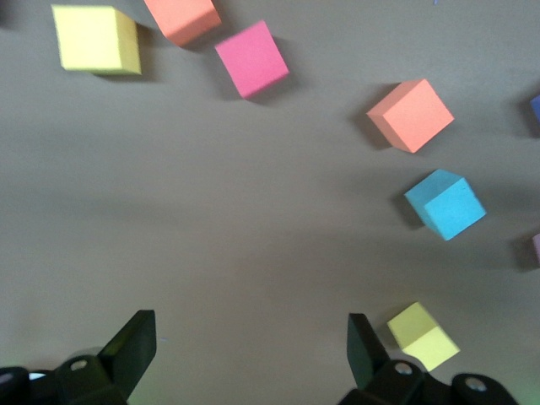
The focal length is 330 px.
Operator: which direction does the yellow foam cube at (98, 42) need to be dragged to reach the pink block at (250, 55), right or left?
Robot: right
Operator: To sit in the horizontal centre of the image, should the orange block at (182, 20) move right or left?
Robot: right
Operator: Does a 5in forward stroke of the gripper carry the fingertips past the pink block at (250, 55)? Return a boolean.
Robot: false
